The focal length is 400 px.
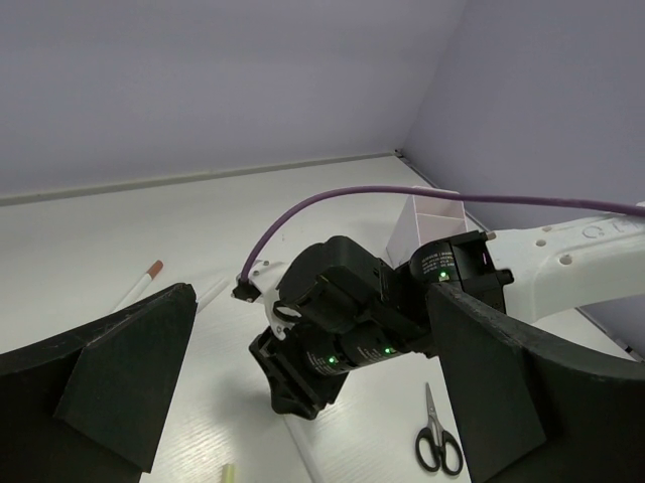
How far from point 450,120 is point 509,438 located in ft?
3.199

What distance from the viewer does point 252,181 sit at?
0.781 m

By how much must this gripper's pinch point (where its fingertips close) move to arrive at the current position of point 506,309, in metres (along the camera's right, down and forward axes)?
(0.134, 0.028, 0.128)

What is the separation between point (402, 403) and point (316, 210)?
39.2 cm

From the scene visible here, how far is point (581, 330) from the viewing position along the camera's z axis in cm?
71.5

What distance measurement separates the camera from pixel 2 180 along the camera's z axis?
0.595 meters

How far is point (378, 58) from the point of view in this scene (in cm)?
83.8

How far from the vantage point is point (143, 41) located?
57.4 centimetres

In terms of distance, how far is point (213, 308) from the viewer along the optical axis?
53.7 centimetres

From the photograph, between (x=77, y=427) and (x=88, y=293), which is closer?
(x=77, y=427)

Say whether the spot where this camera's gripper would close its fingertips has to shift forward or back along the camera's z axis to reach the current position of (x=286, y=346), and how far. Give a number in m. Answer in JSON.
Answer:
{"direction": "forward", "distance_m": 0.206}

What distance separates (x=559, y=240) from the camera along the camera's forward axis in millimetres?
277

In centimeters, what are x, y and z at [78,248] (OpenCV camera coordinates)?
(-34.9, 0.1, 55.2)

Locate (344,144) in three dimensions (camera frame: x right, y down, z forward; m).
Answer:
(0.046, -0.252, 0.967)

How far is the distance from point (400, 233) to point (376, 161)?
365mm

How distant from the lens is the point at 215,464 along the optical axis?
15.69 inches

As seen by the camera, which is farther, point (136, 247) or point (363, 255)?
point (136, 247)

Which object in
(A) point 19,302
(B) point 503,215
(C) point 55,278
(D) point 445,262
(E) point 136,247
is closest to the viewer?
(D) point 445,262

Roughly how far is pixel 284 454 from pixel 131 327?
0.380m

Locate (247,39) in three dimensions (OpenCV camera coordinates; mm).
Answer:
(-131, -349, 657)

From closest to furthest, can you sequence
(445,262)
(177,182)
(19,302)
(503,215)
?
(445,262)
(19,302)
(177,182)
(503,215)

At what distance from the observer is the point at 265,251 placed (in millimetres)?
647

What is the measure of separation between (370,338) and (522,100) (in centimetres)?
73.4

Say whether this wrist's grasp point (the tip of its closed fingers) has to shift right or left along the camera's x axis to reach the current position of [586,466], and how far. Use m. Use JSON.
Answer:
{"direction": "right", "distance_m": 0.049}

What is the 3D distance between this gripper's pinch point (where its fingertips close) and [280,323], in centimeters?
21.5

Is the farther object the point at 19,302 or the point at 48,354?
the point at 19,302

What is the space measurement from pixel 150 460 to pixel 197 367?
1.242 feet
